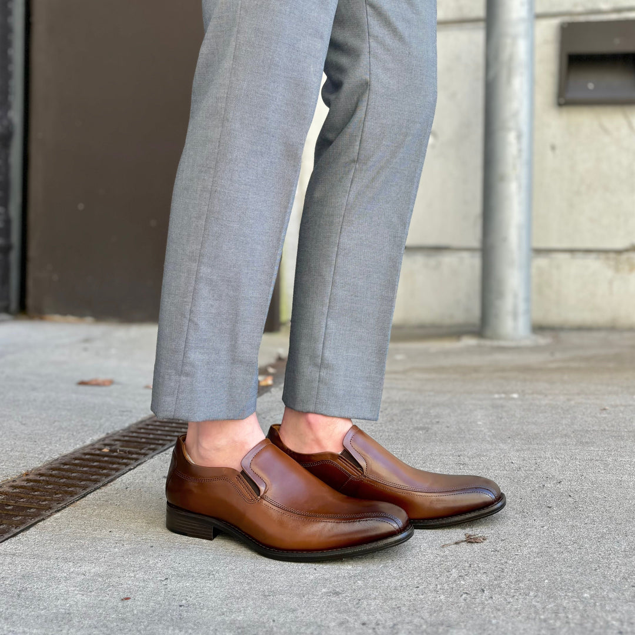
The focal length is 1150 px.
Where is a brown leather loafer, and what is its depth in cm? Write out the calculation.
Pixel: (276, 507)
Endpoints: (166, 484), (410, 536)
Apparent size = sqrt((410 - 166)^2 + (536 - 484)^2) = 249 px
Actual size: about 28.9 cm
Distance from the camera = focal length * actual size / apparent size = 1150 * 28.9 / 249 = 133.5 cm
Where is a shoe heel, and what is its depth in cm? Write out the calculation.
Pixel: (189, 523)
Endpoints: (166, 514), (217, 534)
Apparent size = sqrt((217 - 166)^2 + (534 - 514)^2) = 55 px
Actual size: about 6.7 cm
Distance from the camera = focal length * actual size / apparent size = 1150 * 6.7 / 55 = 140.1 cm
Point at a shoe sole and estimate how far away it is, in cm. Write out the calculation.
Pixel: (219, 525)
Endpoints: (165, 524), (411, 537)
Apparent size = sqrt((411 - 165)^2 + (537 - 524)^2) = 246 px
Actual size: about 29.0 cm
Distance from the camera = focal length * actual size / apparent size = 1150 * 29.0 / 246 = 135.6 cm
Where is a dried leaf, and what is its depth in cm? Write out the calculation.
Pixel: (468, 540)
Endpoints: (441, 545), (486, 536)
Apparent size = sqrt((486 - 441)^2 + (545 - 536)^2) = 46 px
Actual size: about 5.5 cm
Distance from the camera = focal length * actual size / apparent size = 1150 * 5.5 / 46 = 137.5 cm
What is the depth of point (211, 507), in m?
1.352
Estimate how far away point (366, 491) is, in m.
1.412
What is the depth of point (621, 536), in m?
1.364
